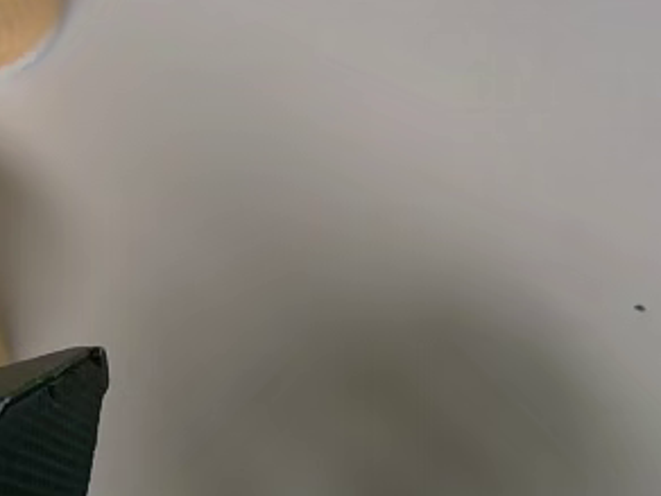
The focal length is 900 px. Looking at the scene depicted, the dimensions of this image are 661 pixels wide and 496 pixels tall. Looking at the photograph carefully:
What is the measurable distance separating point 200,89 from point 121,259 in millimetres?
61

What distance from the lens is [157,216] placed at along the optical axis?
0.255 metres

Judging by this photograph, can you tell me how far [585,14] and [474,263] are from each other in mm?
95

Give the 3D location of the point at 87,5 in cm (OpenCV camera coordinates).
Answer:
(-8.0, -7.9, 29.6)

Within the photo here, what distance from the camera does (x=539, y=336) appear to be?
8.98 inches

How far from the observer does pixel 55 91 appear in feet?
0.915

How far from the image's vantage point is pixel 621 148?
25.7cm

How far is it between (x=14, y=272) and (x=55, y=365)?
167mm

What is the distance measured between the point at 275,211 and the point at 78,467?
0.540 feet

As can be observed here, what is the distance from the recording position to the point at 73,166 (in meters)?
0.265

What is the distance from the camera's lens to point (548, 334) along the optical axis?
0.749 feet

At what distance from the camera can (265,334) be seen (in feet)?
0.766

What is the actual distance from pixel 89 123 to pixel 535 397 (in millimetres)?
154

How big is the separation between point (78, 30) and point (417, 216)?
0.422 ft

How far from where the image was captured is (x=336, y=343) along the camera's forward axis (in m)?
0.231

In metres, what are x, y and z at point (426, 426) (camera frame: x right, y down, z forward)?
(0.023, 0.044, 0.217)

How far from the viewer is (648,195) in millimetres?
249

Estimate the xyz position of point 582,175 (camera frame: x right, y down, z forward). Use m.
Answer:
(0.070, -0.020, 0.254)
